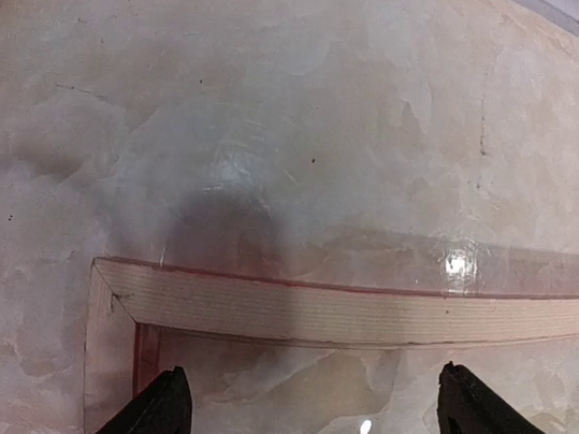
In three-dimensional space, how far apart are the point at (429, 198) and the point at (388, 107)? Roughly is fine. Approximately 0.04 m.
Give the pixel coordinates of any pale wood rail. (339, 313)
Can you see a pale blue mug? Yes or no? No.
